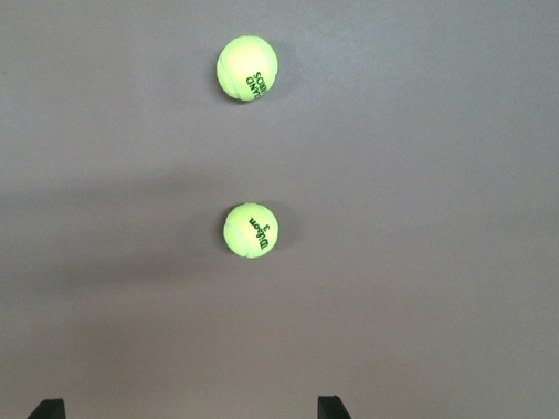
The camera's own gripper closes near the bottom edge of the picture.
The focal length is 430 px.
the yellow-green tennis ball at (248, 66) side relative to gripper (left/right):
right
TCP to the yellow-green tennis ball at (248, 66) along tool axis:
32.0 cm
